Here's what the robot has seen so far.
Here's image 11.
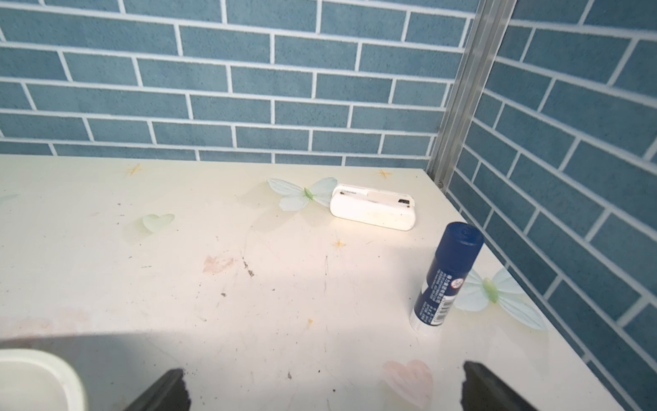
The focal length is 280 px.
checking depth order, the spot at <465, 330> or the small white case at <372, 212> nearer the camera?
the spot at <465, 330>

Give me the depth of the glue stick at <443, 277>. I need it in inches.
8.2 in

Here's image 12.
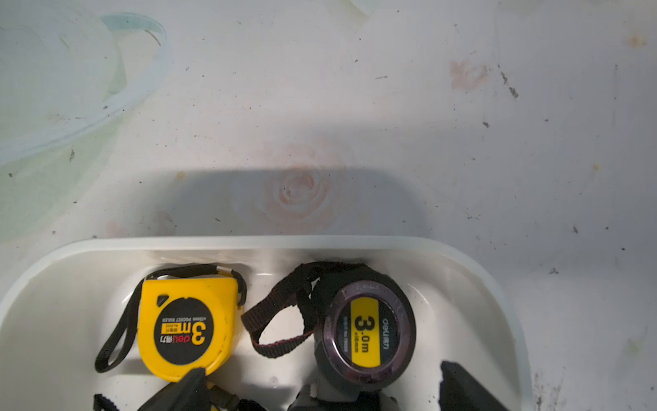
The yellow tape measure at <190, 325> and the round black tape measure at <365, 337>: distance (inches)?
4.0 in

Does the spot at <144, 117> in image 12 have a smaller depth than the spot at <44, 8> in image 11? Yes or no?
yes

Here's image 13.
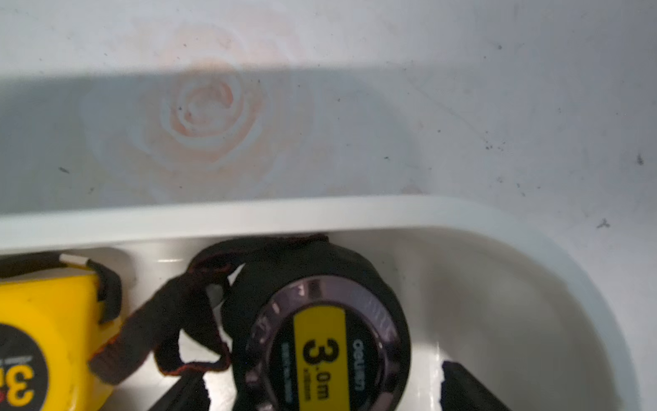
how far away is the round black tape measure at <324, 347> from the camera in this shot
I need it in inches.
3.2 in

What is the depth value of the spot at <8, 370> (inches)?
3.2 in

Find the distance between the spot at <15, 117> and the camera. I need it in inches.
4.2 in

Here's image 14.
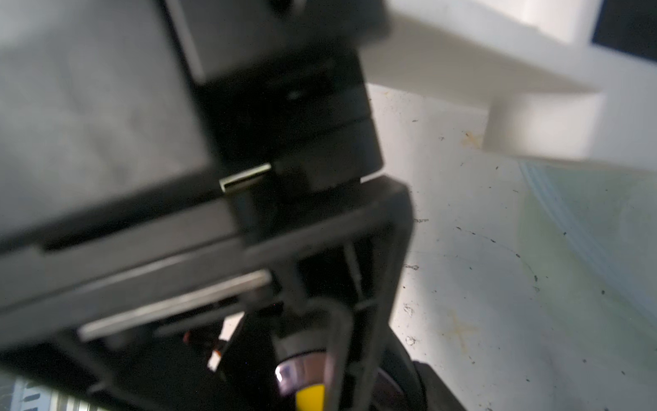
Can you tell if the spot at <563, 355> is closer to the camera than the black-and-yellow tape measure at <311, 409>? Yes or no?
no

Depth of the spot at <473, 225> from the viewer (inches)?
10.8 in

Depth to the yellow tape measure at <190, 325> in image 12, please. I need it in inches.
6.2 in

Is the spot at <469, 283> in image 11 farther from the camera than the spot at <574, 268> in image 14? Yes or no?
yes

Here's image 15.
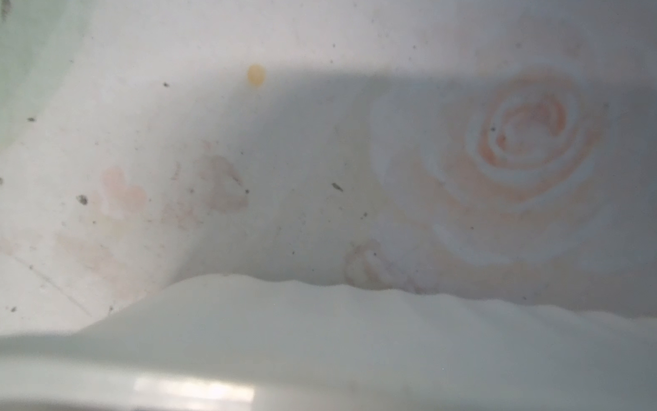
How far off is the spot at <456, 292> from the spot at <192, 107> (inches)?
4.1 in

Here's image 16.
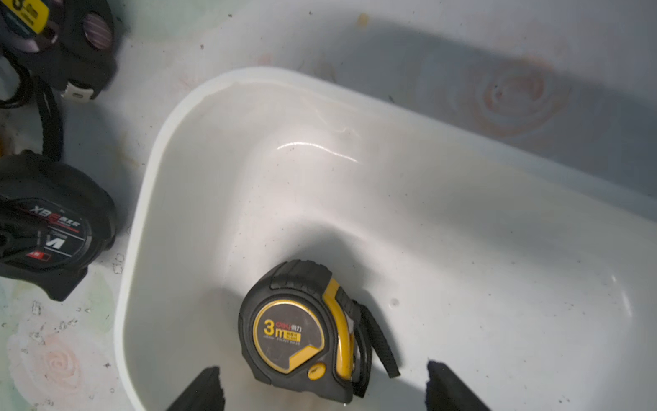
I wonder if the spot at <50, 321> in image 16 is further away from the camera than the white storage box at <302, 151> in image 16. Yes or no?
yes

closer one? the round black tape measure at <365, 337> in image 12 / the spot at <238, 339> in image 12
the round black tape measure at <365, 337> in image 12

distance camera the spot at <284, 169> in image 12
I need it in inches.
8.1 in

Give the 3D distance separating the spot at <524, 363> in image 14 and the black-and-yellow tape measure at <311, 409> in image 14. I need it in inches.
9.2 in

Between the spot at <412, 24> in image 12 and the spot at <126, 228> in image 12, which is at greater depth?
the spot at <412, 24> in image 12

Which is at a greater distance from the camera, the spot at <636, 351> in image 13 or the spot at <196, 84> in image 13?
the spot at <636, 351> in image 13

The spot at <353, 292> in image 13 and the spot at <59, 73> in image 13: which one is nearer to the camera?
the spot at <353, 292> in image 13

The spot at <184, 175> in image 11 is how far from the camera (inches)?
15.4 in

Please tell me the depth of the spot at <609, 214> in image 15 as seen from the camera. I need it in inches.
3.7 in

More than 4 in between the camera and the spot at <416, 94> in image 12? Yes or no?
yes

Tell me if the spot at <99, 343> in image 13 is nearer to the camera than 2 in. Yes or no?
no

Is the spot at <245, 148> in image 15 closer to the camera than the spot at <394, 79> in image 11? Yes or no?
yes

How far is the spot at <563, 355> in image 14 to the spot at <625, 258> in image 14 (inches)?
3.8 in

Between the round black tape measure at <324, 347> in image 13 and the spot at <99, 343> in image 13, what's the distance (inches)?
3.1 in

